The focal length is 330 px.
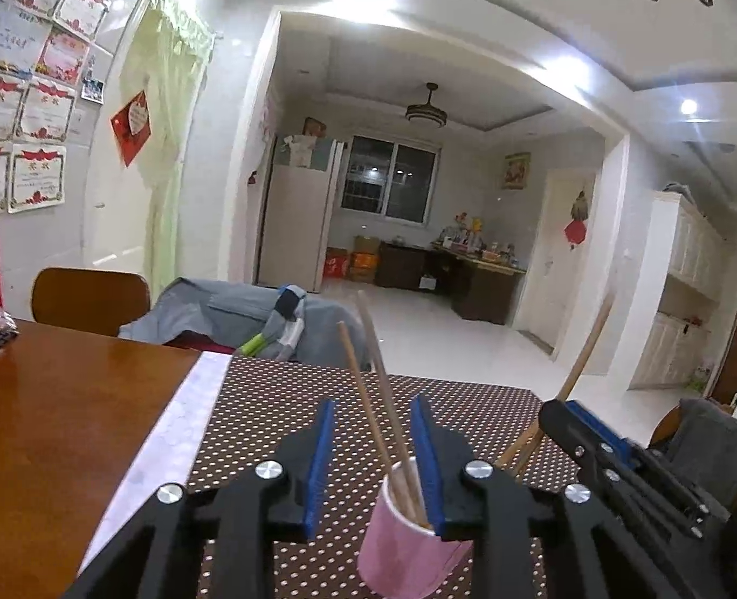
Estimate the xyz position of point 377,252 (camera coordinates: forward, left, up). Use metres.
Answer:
(4.720, -0.123, 0.681)

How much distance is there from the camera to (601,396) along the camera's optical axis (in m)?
2.228

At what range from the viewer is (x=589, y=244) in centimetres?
263.1

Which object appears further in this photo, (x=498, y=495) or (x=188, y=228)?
(x=188, y=228)

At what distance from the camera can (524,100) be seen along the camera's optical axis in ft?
9.242

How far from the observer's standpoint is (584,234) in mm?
2886

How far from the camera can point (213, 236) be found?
196.2 centimetres

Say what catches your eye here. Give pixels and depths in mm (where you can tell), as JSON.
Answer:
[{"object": "wooden table", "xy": [44, 421]}, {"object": "pink paper cup", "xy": [408, 556], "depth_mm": 168}]

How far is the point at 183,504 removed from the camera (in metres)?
0.059

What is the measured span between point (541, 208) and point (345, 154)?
2724 mm

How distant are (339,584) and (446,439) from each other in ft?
0.730

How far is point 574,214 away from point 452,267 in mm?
1796

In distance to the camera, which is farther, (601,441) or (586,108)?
(586,108)

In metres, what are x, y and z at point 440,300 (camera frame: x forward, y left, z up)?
(4.373, -0.961, -0.009)

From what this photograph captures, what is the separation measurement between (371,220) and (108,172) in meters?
3.858

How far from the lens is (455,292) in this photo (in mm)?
4100

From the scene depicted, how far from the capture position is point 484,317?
3690mm

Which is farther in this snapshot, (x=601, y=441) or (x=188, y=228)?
(x=188, y=228)
